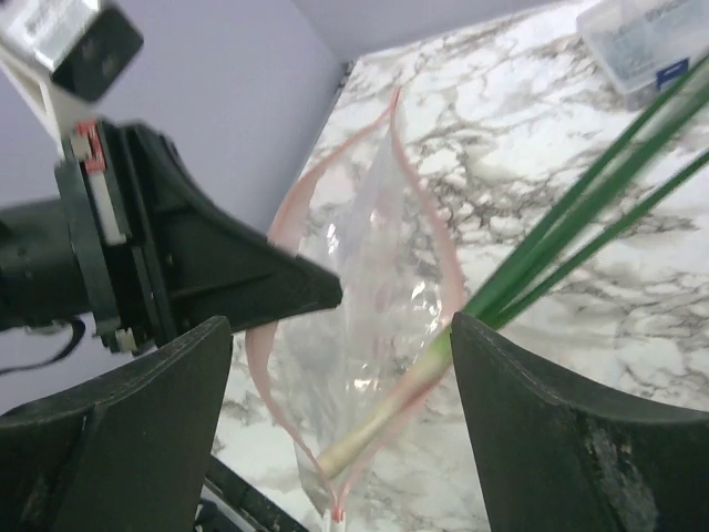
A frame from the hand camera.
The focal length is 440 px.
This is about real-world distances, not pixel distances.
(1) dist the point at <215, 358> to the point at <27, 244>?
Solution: 0.113 meters.
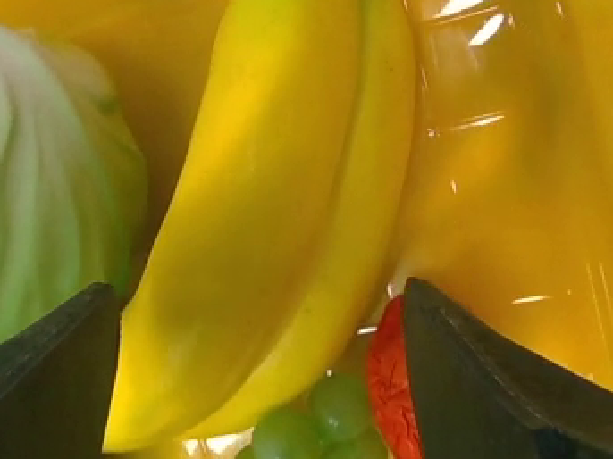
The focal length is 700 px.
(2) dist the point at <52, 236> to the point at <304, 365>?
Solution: 0.074 meters.
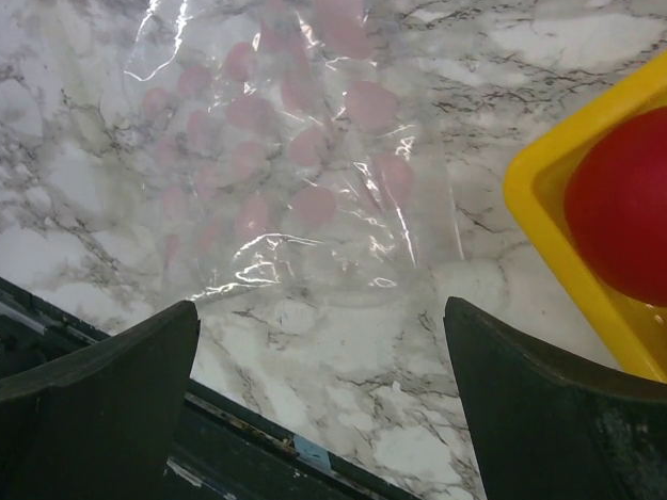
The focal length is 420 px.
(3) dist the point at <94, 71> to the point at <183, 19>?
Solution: 0.111 meters.
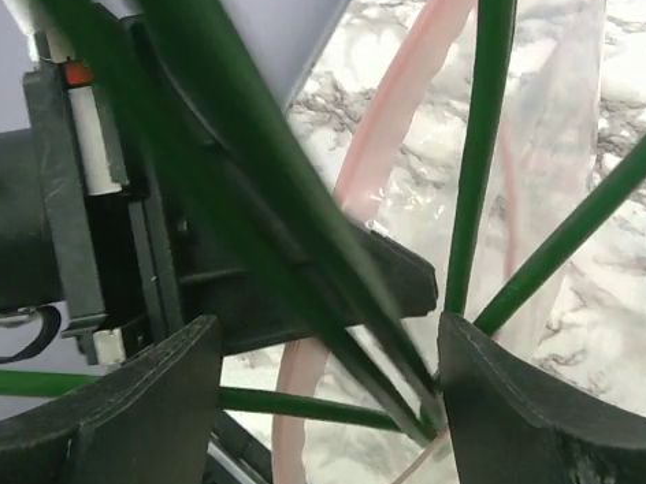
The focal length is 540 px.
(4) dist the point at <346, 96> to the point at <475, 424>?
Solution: 0.556 meters.
